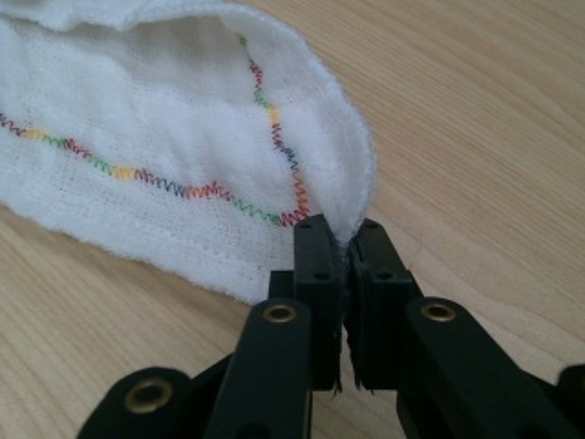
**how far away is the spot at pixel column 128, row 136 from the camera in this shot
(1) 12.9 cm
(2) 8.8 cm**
1

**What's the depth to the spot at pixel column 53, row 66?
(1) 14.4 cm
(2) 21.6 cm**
1

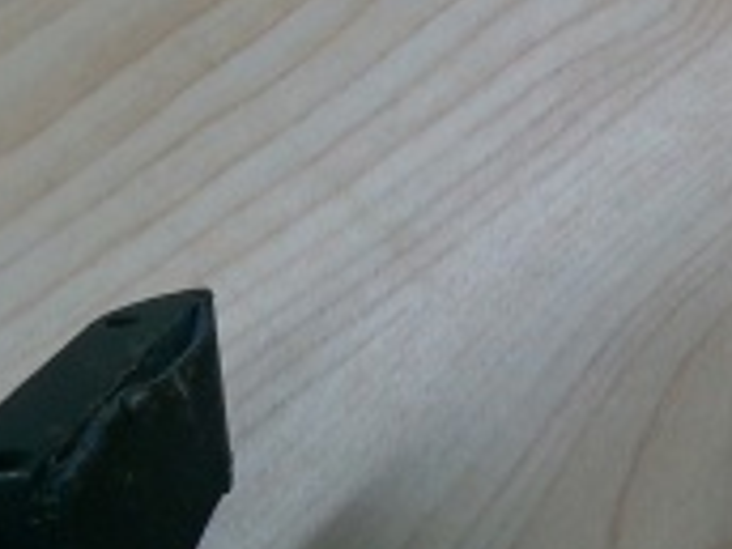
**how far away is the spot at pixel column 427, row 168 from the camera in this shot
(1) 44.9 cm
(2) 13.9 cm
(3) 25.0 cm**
2

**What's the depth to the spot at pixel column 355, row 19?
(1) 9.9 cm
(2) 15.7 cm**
2

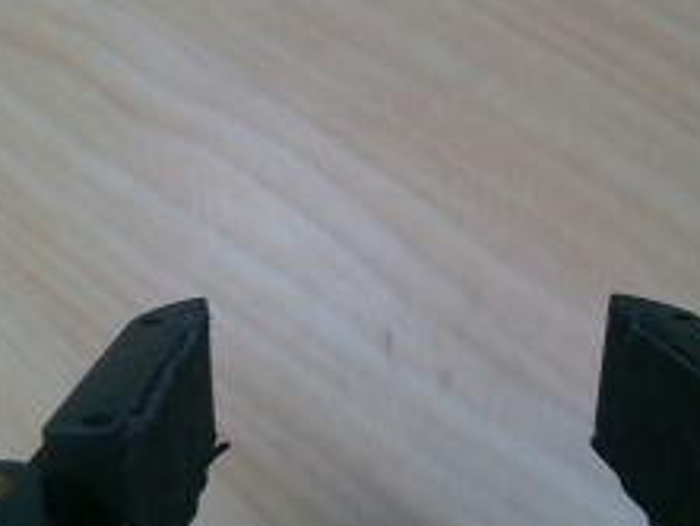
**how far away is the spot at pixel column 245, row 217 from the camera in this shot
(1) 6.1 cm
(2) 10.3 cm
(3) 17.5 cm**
3

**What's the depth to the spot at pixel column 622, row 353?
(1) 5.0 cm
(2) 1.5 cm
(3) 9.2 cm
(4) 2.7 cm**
3

